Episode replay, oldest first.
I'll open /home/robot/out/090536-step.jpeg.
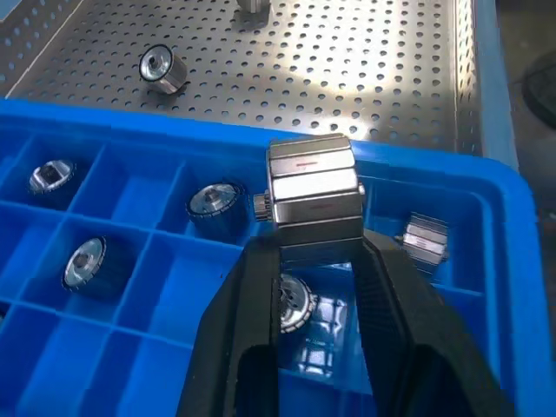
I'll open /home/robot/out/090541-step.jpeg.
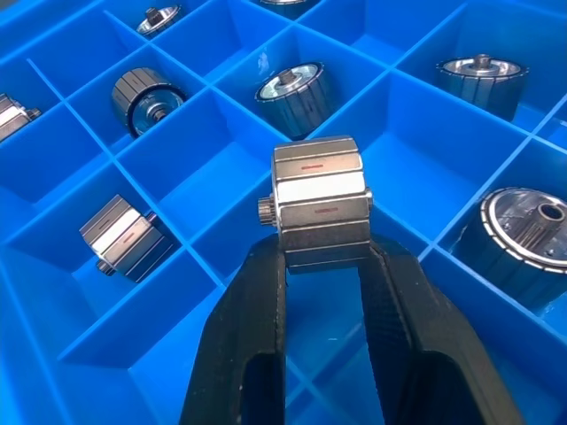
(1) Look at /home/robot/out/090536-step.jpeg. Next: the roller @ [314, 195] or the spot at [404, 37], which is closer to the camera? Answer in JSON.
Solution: {"value": "roller @ [314, 195]"}
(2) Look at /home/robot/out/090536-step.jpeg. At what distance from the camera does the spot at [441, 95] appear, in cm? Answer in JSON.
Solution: {"value_cm": 27.0}
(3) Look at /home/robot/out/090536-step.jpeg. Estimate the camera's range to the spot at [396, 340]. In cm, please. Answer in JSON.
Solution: {"value_cm": 6.3}
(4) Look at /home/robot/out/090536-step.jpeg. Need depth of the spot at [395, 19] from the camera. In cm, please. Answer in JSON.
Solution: {"value_cm": 31.7}
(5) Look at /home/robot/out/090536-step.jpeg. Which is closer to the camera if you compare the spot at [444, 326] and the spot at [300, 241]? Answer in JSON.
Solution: {"value": "spot at [444, 326]"}
